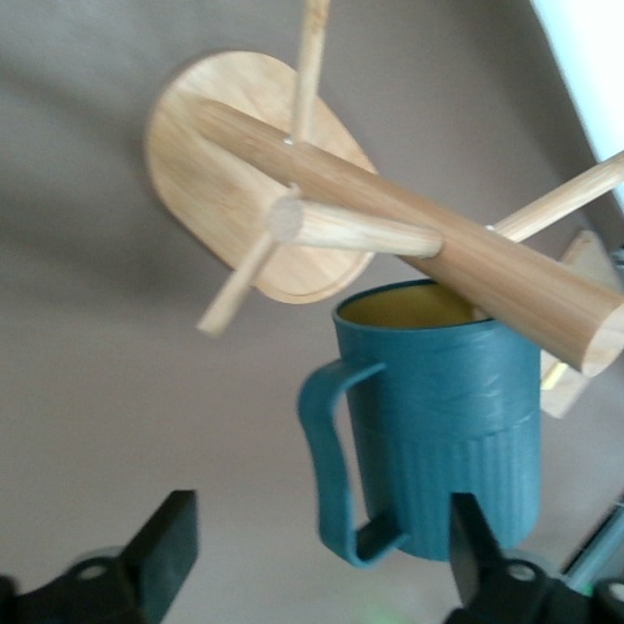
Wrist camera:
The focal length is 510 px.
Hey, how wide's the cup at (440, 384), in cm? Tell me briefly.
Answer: The span of the cup at (440, 384) from edge to edge is 8.8 centimetres.
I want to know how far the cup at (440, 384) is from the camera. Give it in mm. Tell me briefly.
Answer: The cup at (440, 384) lies at roughly 167 millimetres from the camera.
